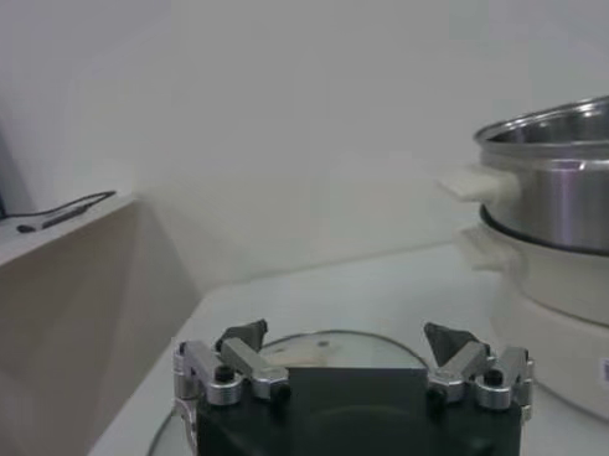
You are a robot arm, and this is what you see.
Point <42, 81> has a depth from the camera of seventy-one centimetres.
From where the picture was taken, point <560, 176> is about twenty-six centimetres away.
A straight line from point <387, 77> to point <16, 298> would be eighty centimetres long.
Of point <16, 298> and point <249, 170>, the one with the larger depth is point <16, 298>.
